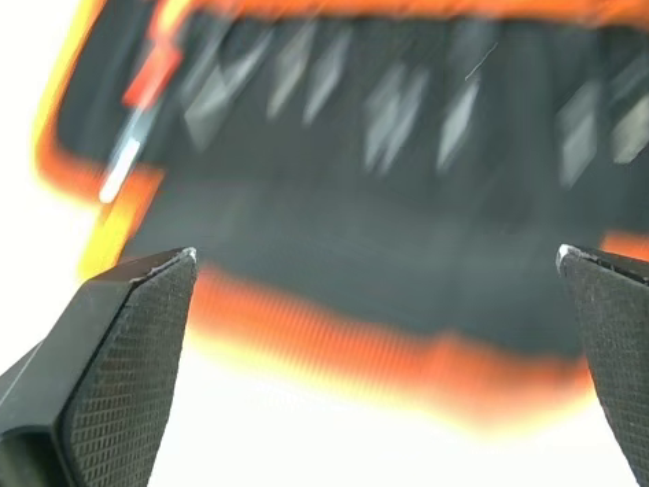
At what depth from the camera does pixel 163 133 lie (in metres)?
0.184

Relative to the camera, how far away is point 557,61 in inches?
6.76

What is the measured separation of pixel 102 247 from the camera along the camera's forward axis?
0.173 m

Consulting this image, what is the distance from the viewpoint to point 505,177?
0.163 metres

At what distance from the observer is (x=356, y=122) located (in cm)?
17.6

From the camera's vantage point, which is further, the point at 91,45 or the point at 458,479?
the point at 91,45

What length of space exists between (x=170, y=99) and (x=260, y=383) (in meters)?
0.102

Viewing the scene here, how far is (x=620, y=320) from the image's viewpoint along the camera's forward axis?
8.3 cm

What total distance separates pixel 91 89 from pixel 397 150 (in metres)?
0.113

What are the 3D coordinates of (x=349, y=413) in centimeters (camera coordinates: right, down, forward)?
(0.7, 4.6, 14.9)

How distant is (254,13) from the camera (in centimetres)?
19.4

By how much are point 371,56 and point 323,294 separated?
3.31 inches

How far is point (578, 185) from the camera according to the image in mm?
159

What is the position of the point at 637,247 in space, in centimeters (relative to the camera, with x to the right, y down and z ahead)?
(8.9, 0.1, 15.1)

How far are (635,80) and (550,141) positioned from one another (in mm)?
36

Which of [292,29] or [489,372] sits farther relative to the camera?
[292,29]

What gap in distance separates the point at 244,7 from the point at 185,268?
5.16 inches

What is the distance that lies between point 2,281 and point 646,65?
22.1cm

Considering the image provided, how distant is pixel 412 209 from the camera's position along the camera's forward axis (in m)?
0.164

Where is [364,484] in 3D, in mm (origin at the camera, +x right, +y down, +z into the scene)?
(10, 63, 143)
